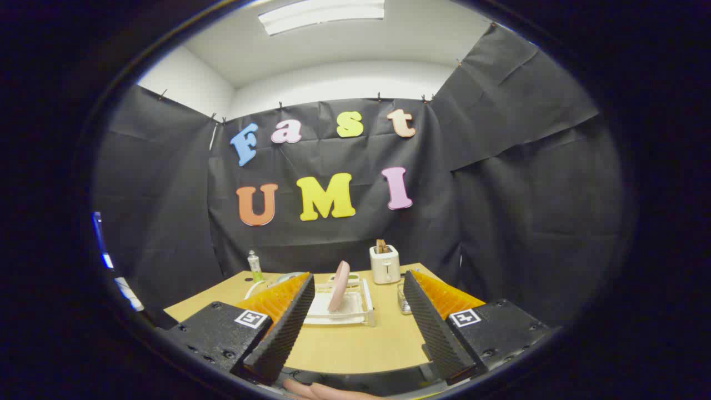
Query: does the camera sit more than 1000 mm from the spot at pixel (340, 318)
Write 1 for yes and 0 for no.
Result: 0
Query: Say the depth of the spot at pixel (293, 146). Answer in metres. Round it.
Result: 1.07 m.
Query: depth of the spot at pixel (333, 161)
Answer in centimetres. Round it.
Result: 109 cm.
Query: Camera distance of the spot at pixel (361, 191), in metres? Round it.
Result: 1.10 m.
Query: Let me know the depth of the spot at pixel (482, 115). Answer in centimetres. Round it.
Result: 67 cm.
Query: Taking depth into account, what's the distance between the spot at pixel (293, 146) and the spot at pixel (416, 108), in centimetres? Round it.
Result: 99 cm.
